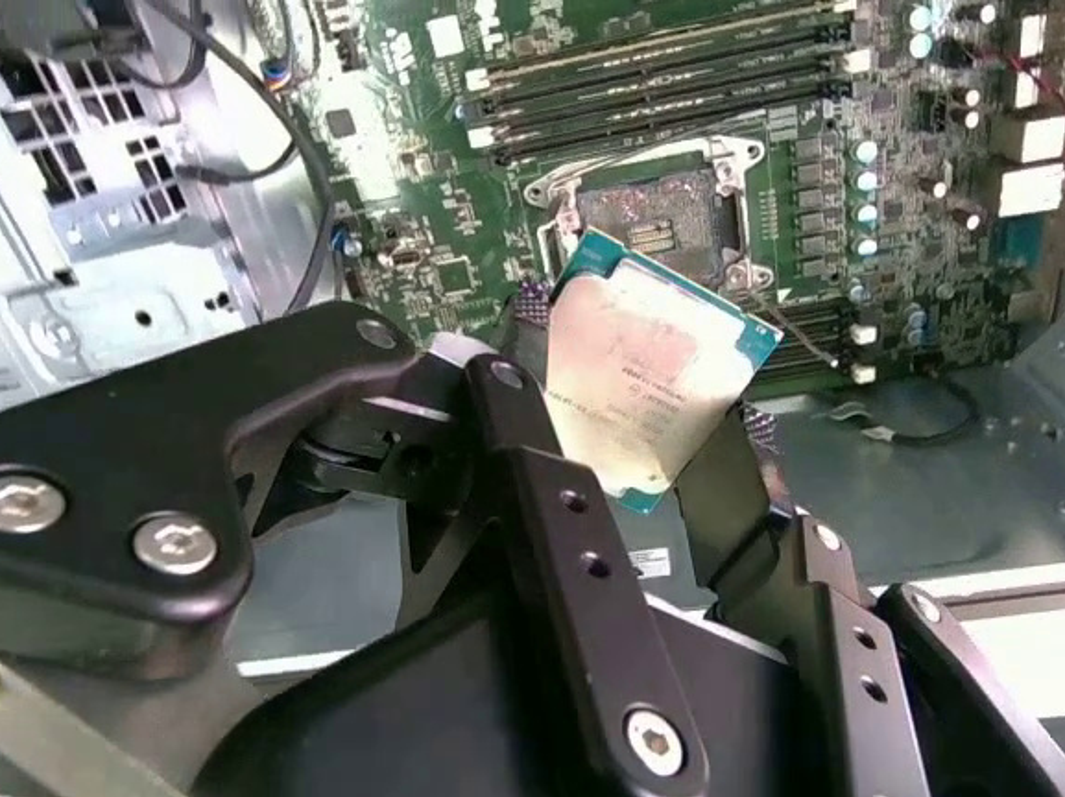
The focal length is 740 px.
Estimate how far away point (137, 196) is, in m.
0.300
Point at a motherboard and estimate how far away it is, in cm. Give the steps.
Position in the image: (842, 165)
Edges: (336, 198), (1060, 198)
Span in the image = 1060 - 336 = 724 px
Actual span ~ 29.8 cm
Depth = focal length * actual span / span in the image = 740 * 29.8 / 724 = 30.5 cm
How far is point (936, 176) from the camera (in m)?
0.309
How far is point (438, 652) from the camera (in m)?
0.069
